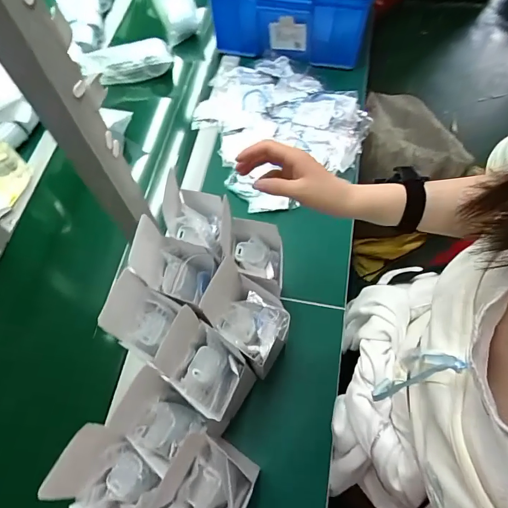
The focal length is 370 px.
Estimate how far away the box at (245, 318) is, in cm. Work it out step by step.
Edges: (213, 276), (281, 351)
Actual span ~ 12.1 cm
Apparent span = sqrt((281 - 213)**2 + (351 - 276)**2) = 101 px
Distance from the camera = focal length * actual span / apparent span = 370 * 12.1 / 101 = 44.3 cm
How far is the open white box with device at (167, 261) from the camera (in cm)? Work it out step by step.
Edges: (132, 242), (209, 283)
Actual span ~ 11.4 cm
Apparent span = sqrt((209 - 132)**2 + (283 - 242)**2) = 87 px
Distance from the camera = focal length * actual span / apparent span = 370 * 11.4 / 87 = 48.5 cm
